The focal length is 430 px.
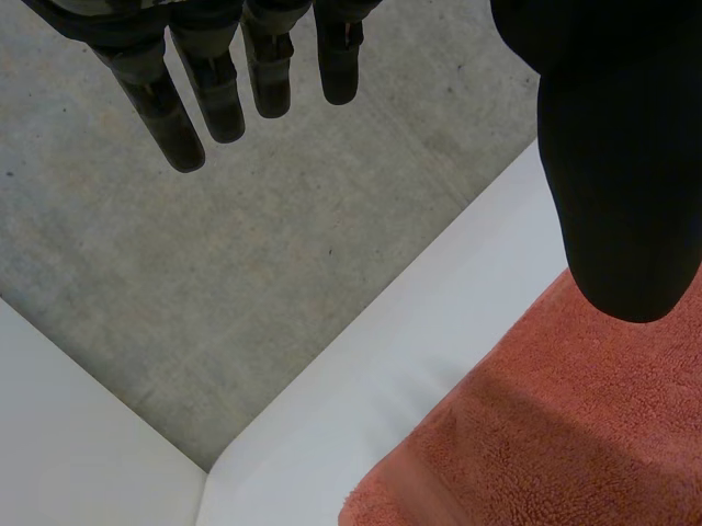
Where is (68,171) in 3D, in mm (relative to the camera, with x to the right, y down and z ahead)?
(-380, -128, 572)

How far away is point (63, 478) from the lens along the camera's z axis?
41.7cm

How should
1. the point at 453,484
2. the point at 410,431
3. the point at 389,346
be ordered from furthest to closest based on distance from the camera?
the point at 389,346 > the point at 410,431 > the point at 453,484

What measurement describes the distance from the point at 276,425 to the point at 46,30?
0.593 m

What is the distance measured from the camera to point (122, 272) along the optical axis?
0.595 meters

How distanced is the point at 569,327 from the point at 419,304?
23.5cm

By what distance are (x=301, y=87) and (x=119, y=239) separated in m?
0.335

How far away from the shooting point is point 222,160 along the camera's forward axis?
0.609 metres

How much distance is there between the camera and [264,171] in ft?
2.038

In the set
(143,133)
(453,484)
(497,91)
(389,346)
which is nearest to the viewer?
(453,484)

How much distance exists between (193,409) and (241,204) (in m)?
0.308

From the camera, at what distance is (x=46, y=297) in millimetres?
579

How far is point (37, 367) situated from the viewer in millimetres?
513

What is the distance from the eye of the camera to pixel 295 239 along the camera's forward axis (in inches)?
25.07

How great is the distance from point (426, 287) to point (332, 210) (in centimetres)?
19.8

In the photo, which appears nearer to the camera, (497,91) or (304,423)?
(304,423)

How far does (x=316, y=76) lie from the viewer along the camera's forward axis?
624mm

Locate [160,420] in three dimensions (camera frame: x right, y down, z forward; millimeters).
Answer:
(-277, 222, 619)

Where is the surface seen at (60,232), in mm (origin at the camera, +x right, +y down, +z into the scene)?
(-393, -46, 576)

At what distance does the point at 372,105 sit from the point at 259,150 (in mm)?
182

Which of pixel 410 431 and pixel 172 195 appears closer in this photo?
pixel 410 431

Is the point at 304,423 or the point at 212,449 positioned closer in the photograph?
the point at 304,423

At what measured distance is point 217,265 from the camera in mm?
618
